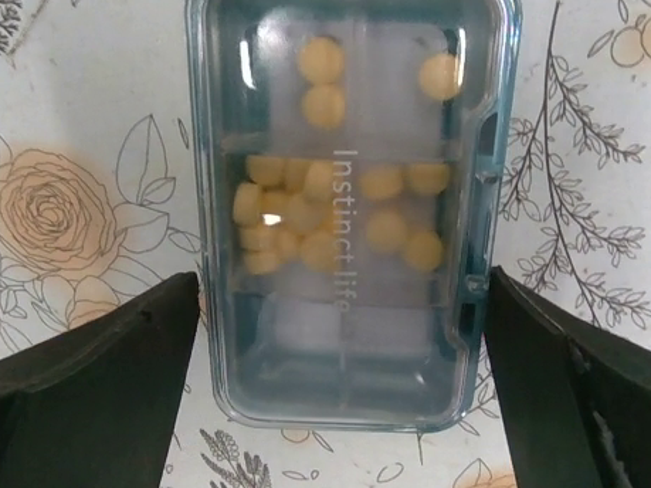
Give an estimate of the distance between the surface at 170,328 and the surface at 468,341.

7.1 centimetres

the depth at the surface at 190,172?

14.9 centimetres

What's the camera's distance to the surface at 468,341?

13.9 centimetres

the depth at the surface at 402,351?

14.3 centimetres

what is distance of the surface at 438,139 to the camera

12.5 centimetres

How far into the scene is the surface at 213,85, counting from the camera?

12.1 centimetres

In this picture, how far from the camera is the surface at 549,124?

13.2 centimetres

